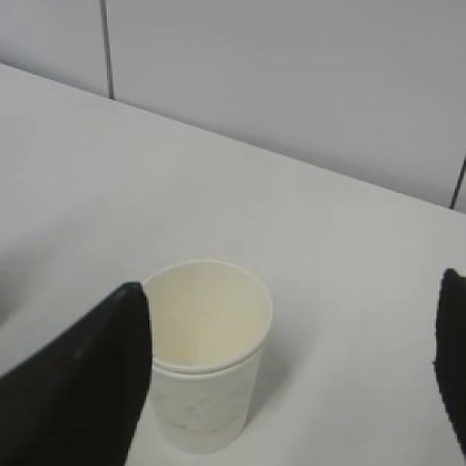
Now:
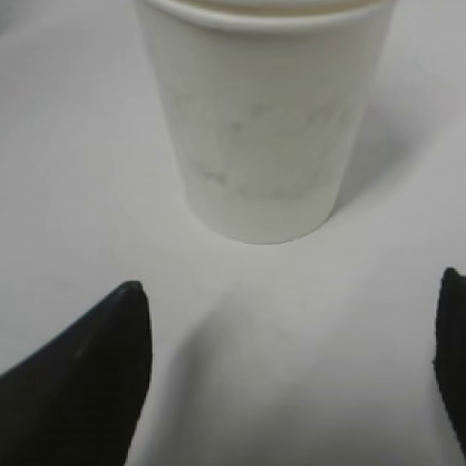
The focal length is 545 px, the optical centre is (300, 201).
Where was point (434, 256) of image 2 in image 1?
[303, 446]
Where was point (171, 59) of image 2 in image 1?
[158, 383]
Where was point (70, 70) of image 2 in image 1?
hidden
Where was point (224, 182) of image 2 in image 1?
[184, 428]
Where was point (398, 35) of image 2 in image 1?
[279, 277]
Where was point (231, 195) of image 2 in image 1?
[188, 433]
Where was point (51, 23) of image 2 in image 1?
[49, 299]
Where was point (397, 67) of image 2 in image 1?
[279, 305]
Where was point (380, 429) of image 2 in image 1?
out of view
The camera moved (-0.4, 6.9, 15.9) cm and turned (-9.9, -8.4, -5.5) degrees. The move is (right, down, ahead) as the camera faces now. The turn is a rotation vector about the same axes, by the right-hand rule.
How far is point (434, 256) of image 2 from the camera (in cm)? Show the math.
Match in image 1: (303, 446)
Lens distortion: small
Corrected for the turn = (303, 446) rotated by (9.9, 8.4, 5.5) degrees = (363, 344)
Disparity in y = 344 - 256 = 88 px
Pixels from centre = 344 - 201 = 143 px
Depth = (focal length · move down - pixels from centre · move ahead) / disparity = (545 · 6.9 - 143 · 15.9) / 88 = (3760.5 - 2273.7) / 88 = 1486.8 / 88 = 16.9 cm
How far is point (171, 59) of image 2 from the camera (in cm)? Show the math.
Match in image 1: (158, 383)
Lens distortion: small
Corrected for the turn = (158, 383) rotated by (9.9, 8.4, 5.5) degrees = (233, 270)
Disparity in y = 270 - 59 = 211 px
Pixels from centre = 270 - 201 = 69 px
Depth = (focal length · move down - pixels from centre · move ahead) / disparity = (545 · 6.9 - 69 · 15.9) / 211 = (3760.5 - 1097.1) / 211 = 2663.4 / 211 = 12.6 cm
